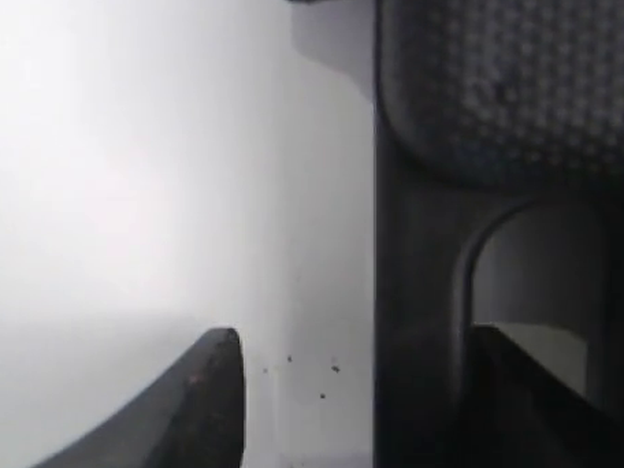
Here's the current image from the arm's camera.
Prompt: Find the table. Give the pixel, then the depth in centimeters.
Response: (75, 133), 13.6 cm

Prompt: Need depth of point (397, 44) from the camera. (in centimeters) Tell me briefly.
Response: Its depth is about 7.7 cm.

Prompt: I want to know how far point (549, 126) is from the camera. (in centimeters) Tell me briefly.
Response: Estimated at 7.3 cm.

